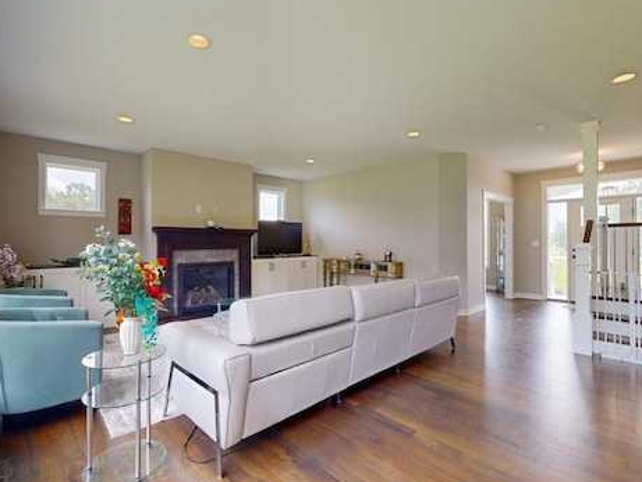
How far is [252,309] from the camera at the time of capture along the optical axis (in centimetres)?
202

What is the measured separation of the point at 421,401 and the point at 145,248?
453cm

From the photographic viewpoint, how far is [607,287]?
13.9 ft

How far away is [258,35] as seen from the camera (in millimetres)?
2382

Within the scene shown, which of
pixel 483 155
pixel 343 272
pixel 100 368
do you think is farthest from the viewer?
pixel 343 272

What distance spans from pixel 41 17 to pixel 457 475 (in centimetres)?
360

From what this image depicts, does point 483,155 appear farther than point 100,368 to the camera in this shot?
Yes

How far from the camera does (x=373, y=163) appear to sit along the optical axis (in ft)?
21.4

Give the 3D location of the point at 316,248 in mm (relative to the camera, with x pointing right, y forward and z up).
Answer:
(-103, 7931, -170)

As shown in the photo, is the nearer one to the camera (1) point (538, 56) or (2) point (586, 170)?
(1) point (538, 56)

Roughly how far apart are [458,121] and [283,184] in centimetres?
440

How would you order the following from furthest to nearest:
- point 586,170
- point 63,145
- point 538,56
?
point 63,145 > point 586,170 > point 538,56

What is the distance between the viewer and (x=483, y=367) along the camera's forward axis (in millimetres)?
3405

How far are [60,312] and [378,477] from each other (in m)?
2.51

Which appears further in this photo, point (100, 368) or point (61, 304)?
point (61, 304)

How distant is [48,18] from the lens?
85.5 inches

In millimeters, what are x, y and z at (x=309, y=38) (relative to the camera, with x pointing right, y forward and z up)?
(-79, 2419, 1396)

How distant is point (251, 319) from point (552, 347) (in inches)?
144

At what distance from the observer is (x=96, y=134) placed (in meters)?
4.51

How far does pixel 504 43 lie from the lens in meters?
2.50

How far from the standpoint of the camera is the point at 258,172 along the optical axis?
23.3ft

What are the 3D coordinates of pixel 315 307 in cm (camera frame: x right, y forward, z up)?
(-4, 236, -44)

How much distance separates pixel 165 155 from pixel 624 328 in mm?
6156
